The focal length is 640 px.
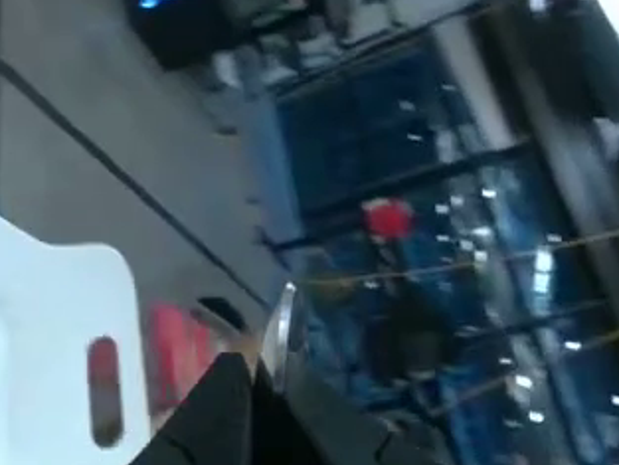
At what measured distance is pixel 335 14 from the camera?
420.3 centimetres

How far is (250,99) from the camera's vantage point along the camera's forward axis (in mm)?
5396

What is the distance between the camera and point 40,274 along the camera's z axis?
31.6cm

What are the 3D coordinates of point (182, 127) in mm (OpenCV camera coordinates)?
(-756, -620, 3767)

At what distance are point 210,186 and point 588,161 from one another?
2633 millimetres

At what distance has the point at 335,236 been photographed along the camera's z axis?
16.256 ft

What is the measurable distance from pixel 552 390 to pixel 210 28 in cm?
311.4

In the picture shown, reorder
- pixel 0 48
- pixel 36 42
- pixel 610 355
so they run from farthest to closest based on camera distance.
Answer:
1. pixel 610 355
2. pixel 36 42
3. pixel 0 48

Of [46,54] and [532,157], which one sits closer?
[46,54]

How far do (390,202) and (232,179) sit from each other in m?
1.118

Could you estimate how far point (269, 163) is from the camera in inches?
209.88

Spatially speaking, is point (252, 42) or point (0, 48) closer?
point (0, 48)

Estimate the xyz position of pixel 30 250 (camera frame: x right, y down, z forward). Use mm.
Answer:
(-137, 8, 299)

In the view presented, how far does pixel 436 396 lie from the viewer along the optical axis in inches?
177.38

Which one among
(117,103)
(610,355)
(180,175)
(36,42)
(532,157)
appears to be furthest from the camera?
(532,157)

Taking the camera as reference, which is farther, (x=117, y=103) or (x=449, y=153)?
(x=449, y=153)

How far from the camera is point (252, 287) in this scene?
409.0 cm

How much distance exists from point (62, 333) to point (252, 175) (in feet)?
15.555

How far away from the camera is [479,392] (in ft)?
14.651

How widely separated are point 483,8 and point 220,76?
214.7 centimetres

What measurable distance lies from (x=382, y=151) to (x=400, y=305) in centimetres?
121.5

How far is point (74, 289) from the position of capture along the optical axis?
12.70 inches

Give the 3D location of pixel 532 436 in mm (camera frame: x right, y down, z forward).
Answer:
(1413, 1316, 4318)
